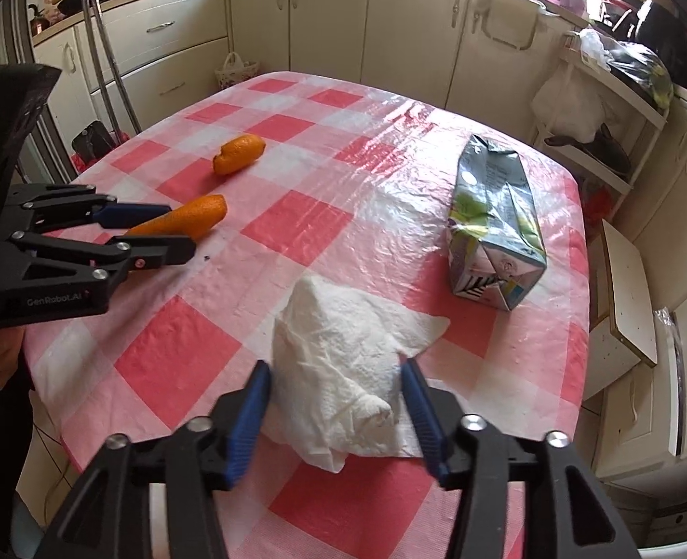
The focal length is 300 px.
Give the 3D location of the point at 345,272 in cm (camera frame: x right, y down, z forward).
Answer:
(0.1, -0.3, 15.4)

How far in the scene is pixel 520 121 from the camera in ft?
2.33

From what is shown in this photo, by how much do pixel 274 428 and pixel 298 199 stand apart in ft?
0.46

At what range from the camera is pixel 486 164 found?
0.549 ft

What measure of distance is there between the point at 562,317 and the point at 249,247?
7.55 inches

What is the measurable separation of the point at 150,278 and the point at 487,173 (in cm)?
21.4

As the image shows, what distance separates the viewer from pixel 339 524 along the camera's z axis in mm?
82

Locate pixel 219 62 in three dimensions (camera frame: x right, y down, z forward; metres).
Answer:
(-0.531, -0.957, 0.965)

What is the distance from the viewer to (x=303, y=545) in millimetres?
76

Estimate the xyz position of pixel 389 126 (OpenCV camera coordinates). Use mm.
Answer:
(45, -150, 263)

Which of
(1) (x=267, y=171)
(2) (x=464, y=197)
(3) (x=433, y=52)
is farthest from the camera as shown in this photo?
(3) (x=433, y=52)

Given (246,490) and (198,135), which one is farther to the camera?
(198,135)

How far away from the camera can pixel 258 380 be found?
0.320 ft

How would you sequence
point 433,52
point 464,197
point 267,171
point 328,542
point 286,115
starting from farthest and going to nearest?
1. point 433,52
2. point 286,115
3. point 267,171
4. point 464,197
5. point 328,542

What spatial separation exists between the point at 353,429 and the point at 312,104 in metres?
0.33

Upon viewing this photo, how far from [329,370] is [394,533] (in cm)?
7.0

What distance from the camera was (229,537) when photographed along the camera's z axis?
2.94 inches

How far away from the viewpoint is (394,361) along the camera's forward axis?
0.11m

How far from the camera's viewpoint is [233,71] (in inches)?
37.28

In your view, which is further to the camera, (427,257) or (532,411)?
(427,257)

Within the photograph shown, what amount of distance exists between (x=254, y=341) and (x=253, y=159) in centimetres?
15.4

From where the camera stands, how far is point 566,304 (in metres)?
0.15

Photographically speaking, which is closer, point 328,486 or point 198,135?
point 328,486
